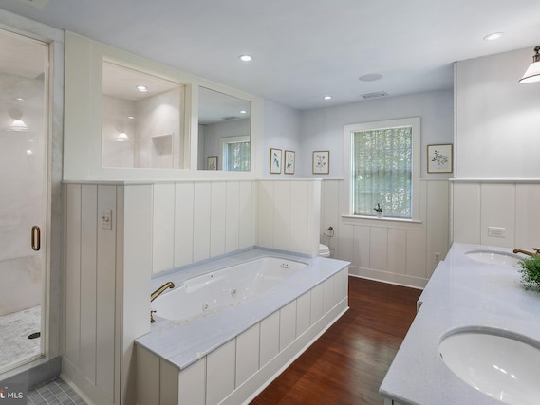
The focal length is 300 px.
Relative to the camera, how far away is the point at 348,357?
2.45 meters

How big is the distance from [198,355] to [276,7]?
216 centimetres

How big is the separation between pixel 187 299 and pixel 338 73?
2.74m

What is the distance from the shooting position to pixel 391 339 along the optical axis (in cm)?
272

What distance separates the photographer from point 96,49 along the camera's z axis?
240 cm

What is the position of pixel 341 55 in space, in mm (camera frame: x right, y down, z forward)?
(646, -1340, 2747)

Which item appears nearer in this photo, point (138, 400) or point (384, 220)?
point (138, 400)

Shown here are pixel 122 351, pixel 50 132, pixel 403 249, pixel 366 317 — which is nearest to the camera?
pixel 122 351

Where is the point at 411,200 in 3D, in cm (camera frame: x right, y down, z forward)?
(190, -3, 408)

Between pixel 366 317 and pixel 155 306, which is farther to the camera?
pixel 366 317

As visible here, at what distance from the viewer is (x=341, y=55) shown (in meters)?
2.75

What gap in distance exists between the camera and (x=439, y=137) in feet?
12.5

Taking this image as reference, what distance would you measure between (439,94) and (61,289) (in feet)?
14.8

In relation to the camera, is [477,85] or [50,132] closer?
[50,132]

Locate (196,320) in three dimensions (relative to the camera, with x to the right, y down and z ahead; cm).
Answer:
(-48, 78, 198)

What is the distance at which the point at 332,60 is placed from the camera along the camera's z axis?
2863 mm

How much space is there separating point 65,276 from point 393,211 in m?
3.87

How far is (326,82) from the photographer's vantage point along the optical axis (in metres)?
3.51

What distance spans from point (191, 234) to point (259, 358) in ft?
5.10

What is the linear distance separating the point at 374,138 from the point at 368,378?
322cm

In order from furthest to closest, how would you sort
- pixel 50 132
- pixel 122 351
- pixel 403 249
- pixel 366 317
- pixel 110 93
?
pixel 403 249 > pixel 366 317 > pixel 110 93 > pixel 50 132 > pixel 122 351

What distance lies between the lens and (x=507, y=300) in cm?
147

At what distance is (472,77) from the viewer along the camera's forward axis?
2.83 metres
